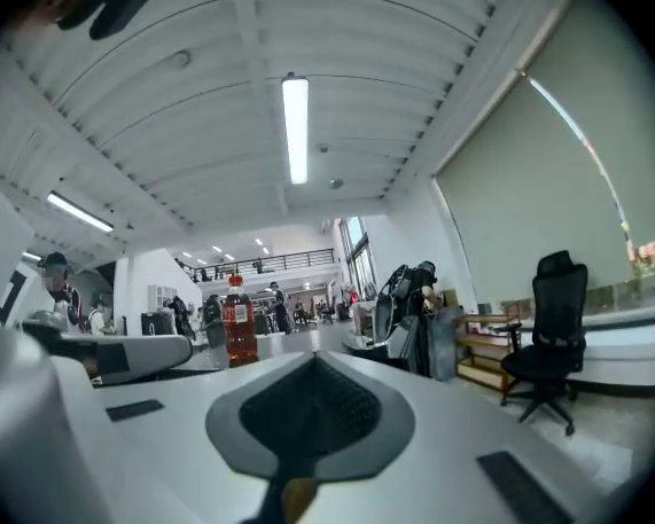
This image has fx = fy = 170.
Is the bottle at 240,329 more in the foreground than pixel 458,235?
Yes.
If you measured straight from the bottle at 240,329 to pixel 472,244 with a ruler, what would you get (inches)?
92.9 inches.
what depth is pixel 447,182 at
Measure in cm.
189.3 centimetres.
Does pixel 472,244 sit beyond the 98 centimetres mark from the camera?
Yes.
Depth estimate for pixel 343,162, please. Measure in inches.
84.0 inches.
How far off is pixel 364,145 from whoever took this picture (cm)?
189.4 centimetres.
